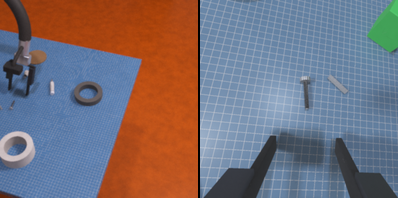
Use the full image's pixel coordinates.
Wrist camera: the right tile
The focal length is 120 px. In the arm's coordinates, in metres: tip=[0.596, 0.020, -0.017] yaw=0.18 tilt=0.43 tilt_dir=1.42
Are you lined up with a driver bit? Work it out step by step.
Driver bit: at (337, 84)
Spot straight below the gripper: (304, 141)
Gap right in the picture ≈ 0.042 m
Gap up in the picture ≈ 0.077 m
Picture right, in the arm's axes = (cos(yaw), sin(yaw)) = (cos(0.18), sin(0.18)) = (0.984, 0.179)
Picture up, in the arm's axes = (-sin(yaw), cos(yaw)) = (-0.179, 0.984)
Move = gap right · picture right + gap up · picture up = 0.042 · (0.984, 0.179) + 0.077 · (-0.179, 0.984) = (0.028, 0.083) m
New position = tip + move = (0.596, 0.020) + (0.028, 0.083) = (0.624, 0.103) m
Length of the move = √(0.028² + 0.083²) = 0.088 m
Lined up (within 0.02 m)? 0.088 ≥ 0.02, so no
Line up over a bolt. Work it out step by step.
Bolt: at (305, 82)
Spot straight below the gripper: (304, 141)
Gap right in the picture ≈ -0.004 m
Gap up in the picture ≈ 0.075 m
Picture right, in the arm's axes = (cos(yaw), sin(yaw)) = (cos(0.18), sin(0.18)) = (0.984, 0.179)
Picture up, in the arm's axes = (-sin(yaw), cos(yaw)) = (-0.179, 0.984)
Move = gap right · picture right + gap up · picture up = -0.004 · (0.984, 0.179) + 0.075 · (-0.179, 0.984) = (-0.017, 0.073) m
New position = tip + move = (0.596, 0.020) + (-0.017, 0.073) = (0.579, 0.093) m
Length of the move = √((-0.017)² + 0.073²) = 0.075 m
Already lined up (within 0.02 m)? 0.075 ≥ 0.02, so no
